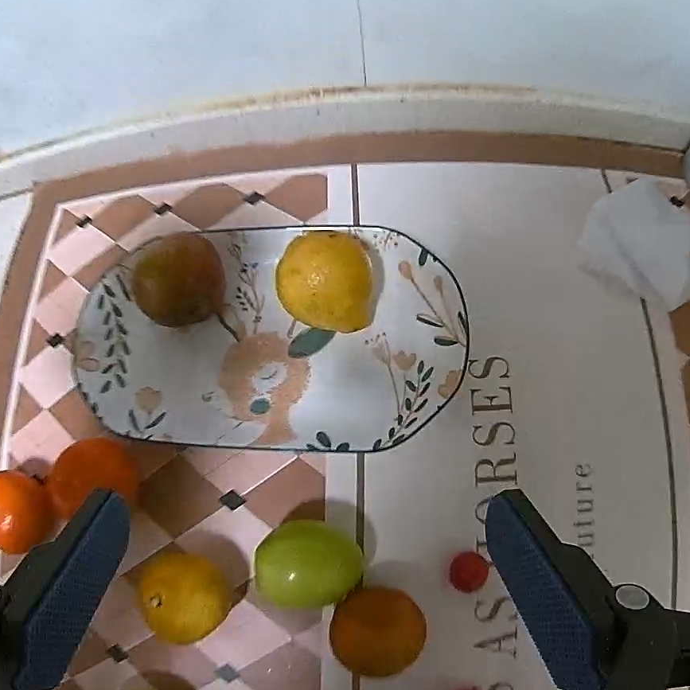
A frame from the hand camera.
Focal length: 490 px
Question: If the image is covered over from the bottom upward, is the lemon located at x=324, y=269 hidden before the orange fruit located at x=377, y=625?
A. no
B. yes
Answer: A. no

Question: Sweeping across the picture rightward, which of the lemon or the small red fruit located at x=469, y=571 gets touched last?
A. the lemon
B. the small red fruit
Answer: B. the small red fruit

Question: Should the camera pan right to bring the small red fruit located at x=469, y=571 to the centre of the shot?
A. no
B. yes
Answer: B. yes

